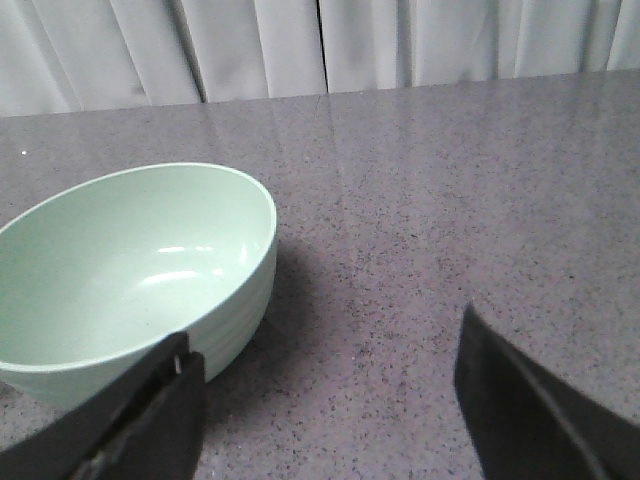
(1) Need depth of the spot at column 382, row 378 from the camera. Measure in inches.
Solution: Looks like 12.6 in.
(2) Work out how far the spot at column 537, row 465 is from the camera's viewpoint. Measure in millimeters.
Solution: About 77 mm from the camera.
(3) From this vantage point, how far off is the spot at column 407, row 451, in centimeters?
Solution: 28.0 cm or so.
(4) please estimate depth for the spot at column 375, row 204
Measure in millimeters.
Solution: The camera is 487 mm from the spot at column 375, row 204.
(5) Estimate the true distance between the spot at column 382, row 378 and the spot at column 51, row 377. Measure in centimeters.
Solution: Roughly 19.1 cm in a straight line.
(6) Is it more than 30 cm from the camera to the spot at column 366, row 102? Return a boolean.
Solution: true
